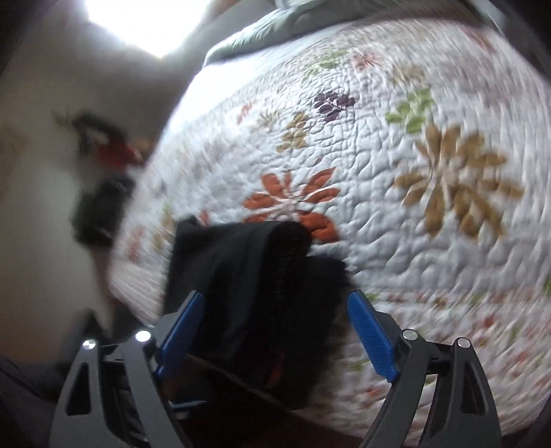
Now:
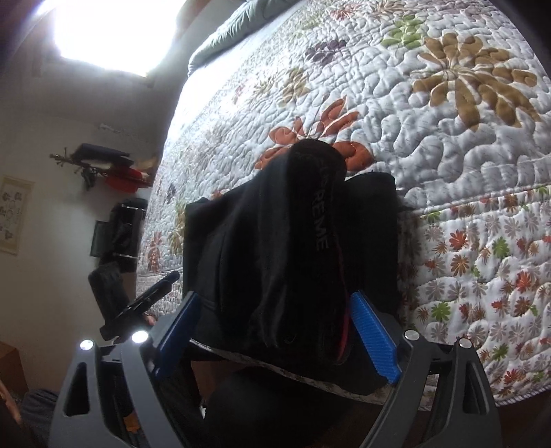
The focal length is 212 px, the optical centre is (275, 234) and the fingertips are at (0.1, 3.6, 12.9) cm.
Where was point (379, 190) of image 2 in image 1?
[329, 274]
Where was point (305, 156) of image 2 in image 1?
[285, 230]
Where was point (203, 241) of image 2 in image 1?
[185, 258]
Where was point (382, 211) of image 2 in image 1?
[327, 289]
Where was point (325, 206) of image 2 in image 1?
[286, 273]
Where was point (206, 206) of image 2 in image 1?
[196, 231]
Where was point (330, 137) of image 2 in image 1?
[309, 205]
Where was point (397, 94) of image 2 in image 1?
[377, 185]
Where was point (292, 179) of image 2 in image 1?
[269, 246]
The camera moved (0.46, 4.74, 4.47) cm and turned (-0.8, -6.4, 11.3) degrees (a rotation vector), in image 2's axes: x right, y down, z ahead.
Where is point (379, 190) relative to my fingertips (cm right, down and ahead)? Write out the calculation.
Same point in image 1: (329, 274)
Lens distortion: too large to triangulate
Depth by eye ≈ 12.6 cm
Right of the camera ≈ 6.9 cm
Down from the camera ≈ -2.9 cm
Offset = (right, down, depth) - fingertips = (6.9, -2.9, 12.6) - (0.1, 3.6, 12.9) = (6.8, -6.5, -0.3) cm
Between the fingers? no
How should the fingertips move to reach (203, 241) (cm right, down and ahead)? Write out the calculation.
Same point in image 1: (185, 258)
Lens distortion: too large to triangulate
Depth by eye ≈ 28.1 cm
Right of the camera ≈ -9.9 cm
Down from the camera ≈ 0.9 cm
Offset = (right, down, depth) - fingertips = (-9.9, 0.9, 28.1) - (0.1, 3.6, 12.9) = (-10.0, -2.7, 15.2) cm
Between the fingers? no
